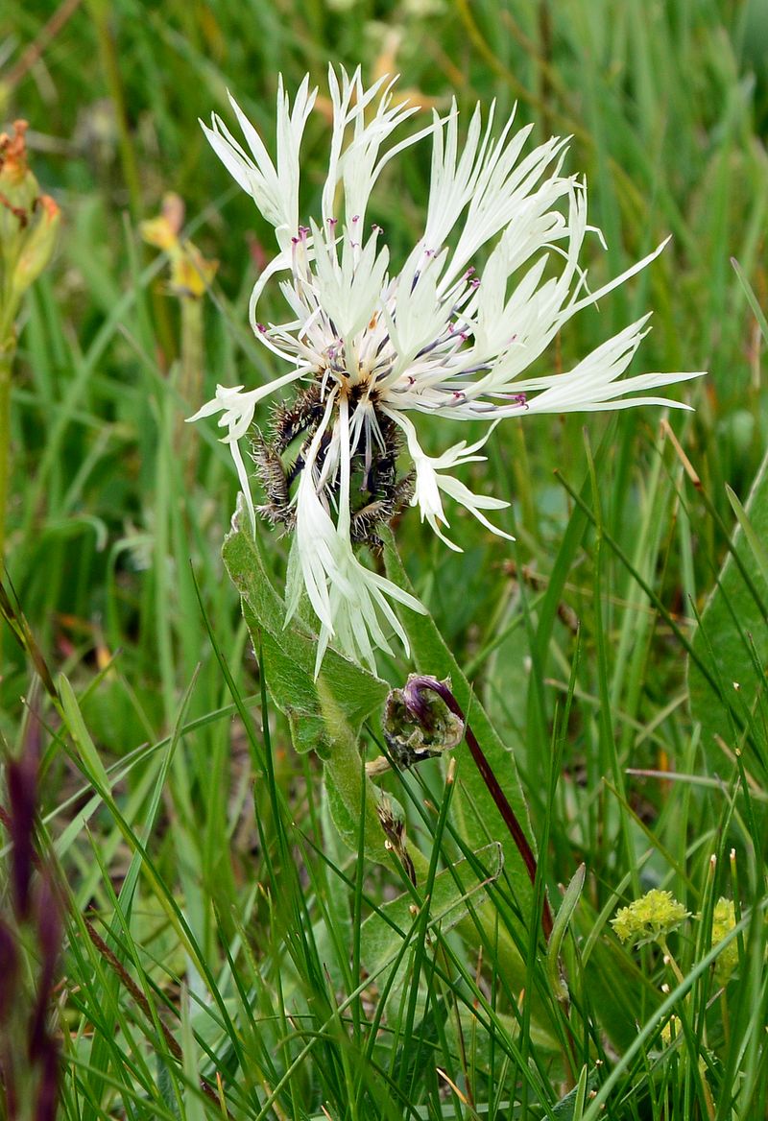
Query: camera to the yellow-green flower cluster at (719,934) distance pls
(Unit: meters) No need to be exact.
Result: Close to 0.22 m.
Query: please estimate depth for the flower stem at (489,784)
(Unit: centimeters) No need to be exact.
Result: Roughly 22 cm from the viewpoint.
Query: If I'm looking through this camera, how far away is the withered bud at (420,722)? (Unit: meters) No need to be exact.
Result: Close to 0.21 m.
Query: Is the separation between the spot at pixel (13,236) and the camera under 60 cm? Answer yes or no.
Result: Yes.
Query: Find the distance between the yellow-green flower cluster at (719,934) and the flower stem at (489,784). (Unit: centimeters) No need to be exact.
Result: My estimate is 3 cm.
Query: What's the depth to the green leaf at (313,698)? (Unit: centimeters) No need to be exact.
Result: Approximately 22 cm.
